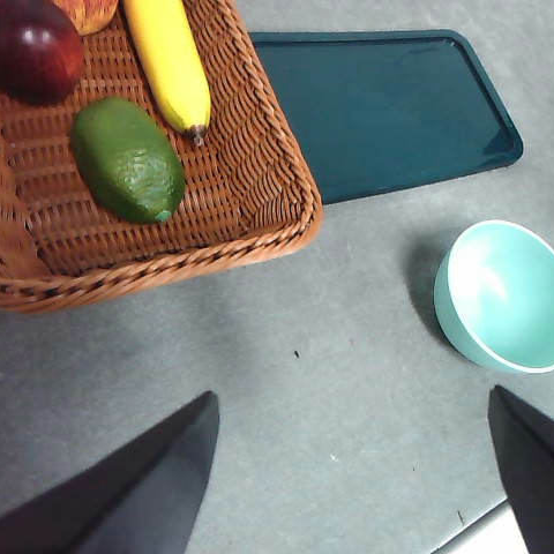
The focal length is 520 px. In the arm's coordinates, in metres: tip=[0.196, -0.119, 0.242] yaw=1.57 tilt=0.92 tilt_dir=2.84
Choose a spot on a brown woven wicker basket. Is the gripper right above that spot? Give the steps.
Brown woven wicker basket: pixel (256, 221)
Spot straight below the gripper: (219, 502)
Offset right in the picture ≈ -0.001 m
Offset up in the picture ≈ 0.180 m
Picture right, in the arm's axes = (cos(yaw), sin(yaw)) = (cos(1.57), sin(1.57)) = (0.001, 1.000)
Picture up, in the arm's axes = (-sin(yaw), cos(yaw)) = (-1.000, 0.001)
Move = offset right · picture right + offset up · picture up = -0.001 · (0.001, 1.000) + 0.180 · (-1.000, 0.001) = (-0.180, -0.001) m
Target = tip + move = (0.196, -0.119) + (-0.180, -0.001) = (0.016, -0.120) m
Length of the move = √((-0.180)² + (-0.001)²) = 0.180 m
Lined up (within 0.02 m)? 0.180 ≥ 0.02, so no
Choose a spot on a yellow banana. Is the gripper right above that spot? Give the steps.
Yellow banana: pixel (167, 60)
Spot straight below the gripper: (219, 502)
Offset right in the picture ≈ -0.077 m
Offset up in the picture ≈ 0.267 m
Picture right, in the arm's axes = (cos(yaw), sin(yaw)) = (cos(1.57), sin(1.57)) = (0.001, 1.000)
Picture up, in the arm's axes = (-sin(yaw), cos(yaw)) = (-1.000, 0.001)
Move = offset right · picture right + offset up · picture up = -0.077 · (0.001, 1.000) + 0.267 · (-1.000, 0.001) = (-0.267, -0.077) m
Target = tip + move = (0.196, -0.119) + (-0.267, -0.077) = (-0.071, -0.196) m
Length of the move = √((-0.267)² + (-0.077)²) = 0.278 m
Lined up (within 0.02 m)? 0.278 ≥ 0.02, so no
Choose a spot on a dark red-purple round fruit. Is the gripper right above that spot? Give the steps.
Dark red-purple round fruit: pixel (27, 46)
Spot straight below the gripper: (219, 502)
Offset right in the picture ≈ -0.149 m
Offset up in the picture ≈ 0.228 m
Picture right, in the arm's axes = (cos(yaw), sin(yaw)) = (cos(1.57), sin(1.57)) = (0.001, 1.000)
Picture up, in the arm's axes = (-sin(yaw), cos(yaw)) = (-1.000, 0.001)
Move = offset right · picture right + offset up · picture up = -0.149 · (0.001, 1.000) + 0.228 · (-1.000, 0.001) = (-0.228, -0.149) m
Target = tip + move = (0.196, -0.119) + (-0.228, -0.149) = (-0.032, -0.268) m
Length of the move = √((-0.228)² + (-0.149)²) = 0.272 m
Lined up (within 0.02 m)? 0.272 ≥ 0.02, so no
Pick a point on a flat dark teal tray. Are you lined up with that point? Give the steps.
Flat dark teal tray: pixel (383, 106)
Spot straight below the gripper: (219, 502)
Offset right in the picture ≈ 0.106 m
Offset up in the picture ≈ 0.343 m
Picture right, in the arm's axes = (cos(yaw), sin(yaw)) = (cos(1.57), sin(1.57)) = (0.001, 1.000)
Picture up, in the arm's axes = (-sin(yaw), cos(yaw)) = (-1.000, 0.001)
Move = offset right · picture right + offset up · picture up = 0.106 · (0.001, 1.000) + 0.343 · (-1.000, 0.001) = (-0.343, 0.106) m
Target = tip + move = (0.196, -0.119) + (-0.343, 0.106) = (-0.147, -0.013) m
Length of the move = √((-0.343)² + 0.106²) = 0.359 m
Lined up (within 0.02 m)? 0.359 ≥ 0.02, so no
